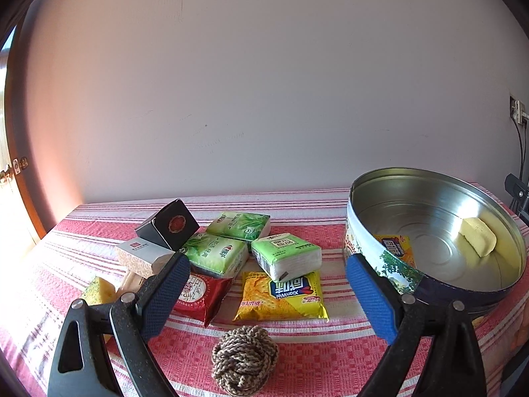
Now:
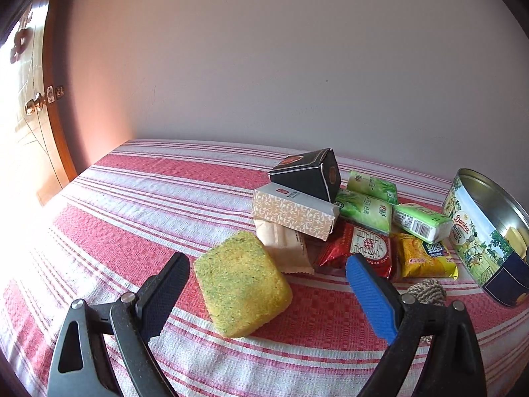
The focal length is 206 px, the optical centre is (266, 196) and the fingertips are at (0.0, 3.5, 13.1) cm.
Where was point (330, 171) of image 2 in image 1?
[172, 221]
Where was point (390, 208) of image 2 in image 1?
[242, 245]
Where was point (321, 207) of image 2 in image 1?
[150, 256]
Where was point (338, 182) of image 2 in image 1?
[192, 228]
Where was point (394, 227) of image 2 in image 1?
[253, 264]
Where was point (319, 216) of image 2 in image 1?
[144, 264]
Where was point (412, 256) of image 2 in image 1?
[246, 298]
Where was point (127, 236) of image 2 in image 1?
[62, 283]
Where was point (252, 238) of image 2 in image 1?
[97, 281]
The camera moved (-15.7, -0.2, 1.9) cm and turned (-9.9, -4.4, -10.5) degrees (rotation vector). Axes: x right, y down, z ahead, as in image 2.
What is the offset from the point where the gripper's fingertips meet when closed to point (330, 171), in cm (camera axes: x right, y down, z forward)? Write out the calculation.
In image 1: (172, 221)
Lens distortion: too large to triangulate
Estimated depth ≈ 20.3 cm
Right of the camera ≈ 6.5 cm
Down from the camera ≈ -2.6 cm
From the fingertips = (right, down, depth) - fingertips = (6.5, -2.6, 20.3) - (0.0, 3.5, 13.1) = (6.5, -6.1, 7.2) cm
Would the fingertips close on that exact spot? no
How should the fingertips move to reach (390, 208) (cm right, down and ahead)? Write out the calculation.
In image 1: (242, 245)
Lens distortion: too large to triangulate
Estimated depth ≈ 19.9 cm
Right of the camera ≈ 13.8 cm
Down from the camera ≈ 1.3 cm
From the fingertips = (right, down, depth) - fingertips = (13.8, 1.3, 19.9) - (0.0, 3.5, 13.1) = (13.8, -2.2, 6.8) cm
Would the fingertips close on that exact spot? no
